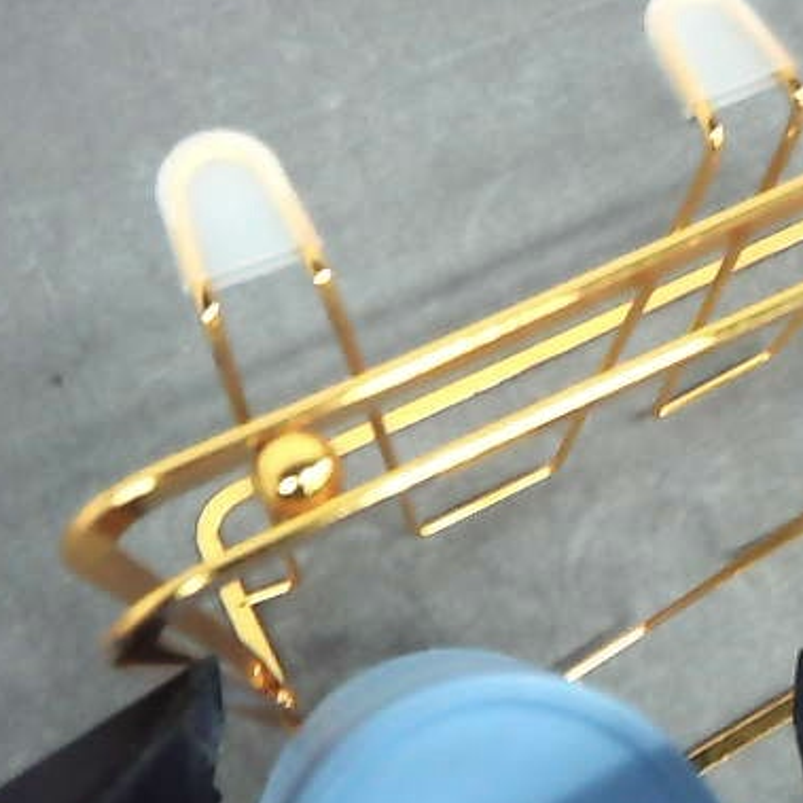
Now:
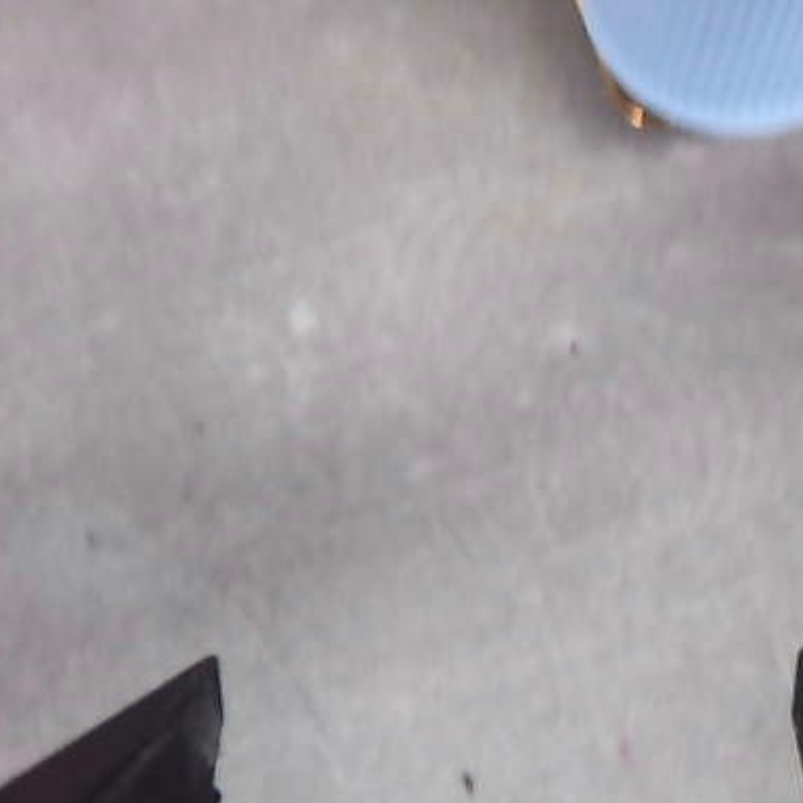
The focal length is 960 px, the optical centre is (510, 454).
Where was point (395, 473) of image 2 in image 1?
out of view
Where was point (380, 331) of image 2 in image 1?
out of view
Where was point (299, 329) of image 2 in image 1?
out of view
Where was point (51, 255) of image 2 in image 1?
out of view
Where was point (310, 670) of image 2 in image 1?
out of view
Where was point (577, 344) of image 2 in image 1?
out of view
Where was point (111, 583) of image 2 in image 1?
out of view
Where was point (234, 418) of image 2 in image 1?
out of view
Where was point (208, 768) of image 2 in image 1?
on the gripper
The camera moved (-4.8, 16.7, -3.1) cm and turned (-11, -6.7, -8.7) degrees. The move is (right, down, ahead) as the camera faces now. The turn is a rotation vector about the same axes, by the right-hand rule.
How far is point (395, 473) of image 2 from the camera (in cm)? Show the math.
Same point in image 1: out of view, so can't triangulate
Depth: about 27.6 cm
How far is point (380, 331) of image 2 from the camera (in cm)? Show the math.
Same point in image 1: out of view, so can't triangulate
Depth: about 28.3 cm
